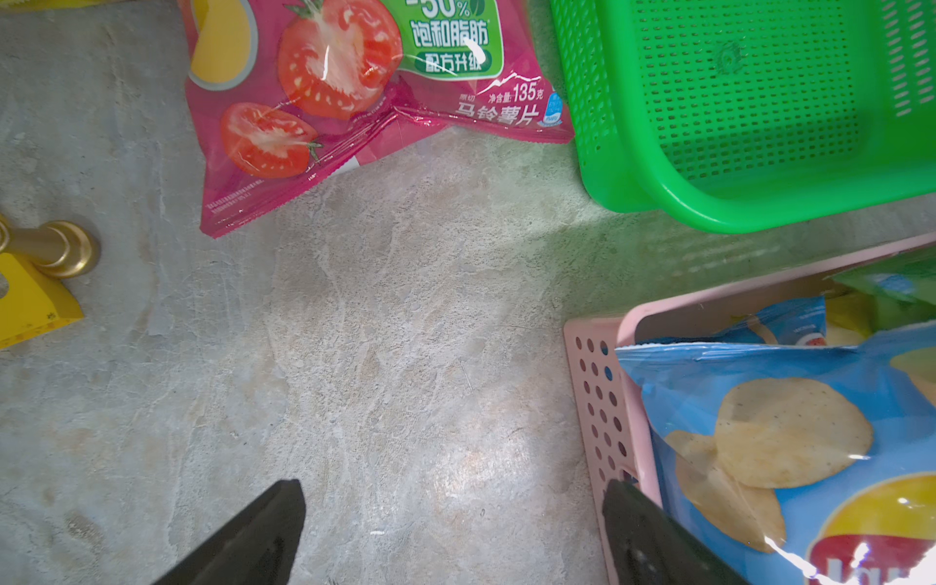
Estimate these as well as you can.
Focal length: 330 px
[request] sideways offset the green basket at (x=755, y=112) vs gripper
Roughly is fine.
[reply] It's 10in right.
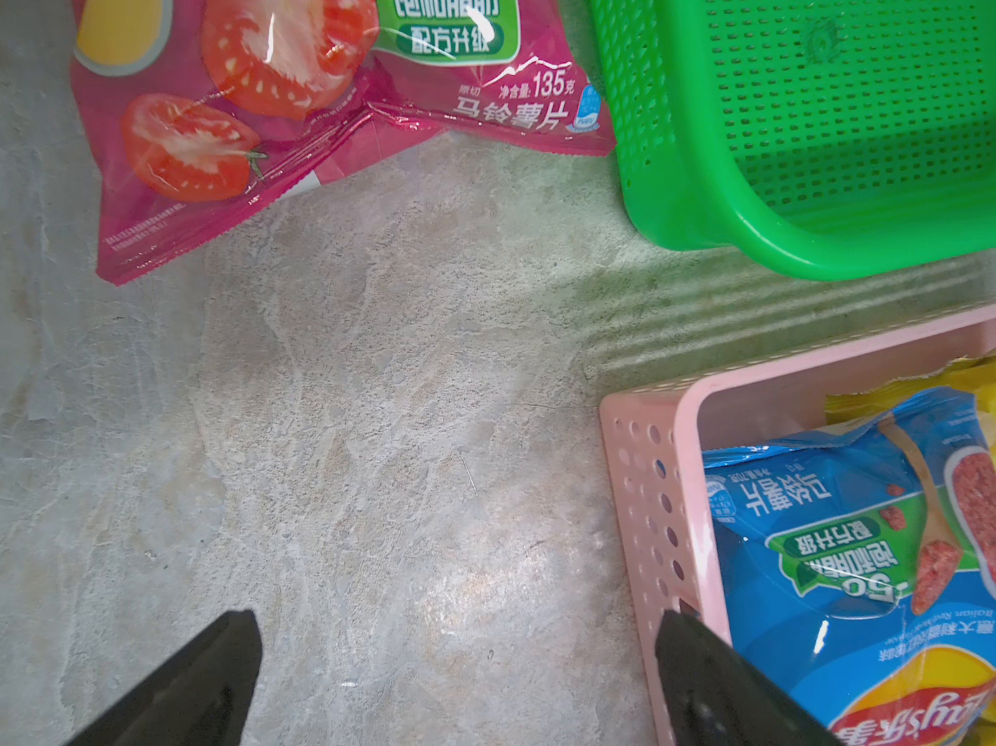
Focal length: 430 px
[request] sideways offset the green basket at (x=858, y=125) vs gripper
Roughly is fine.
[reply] It's 10in right.
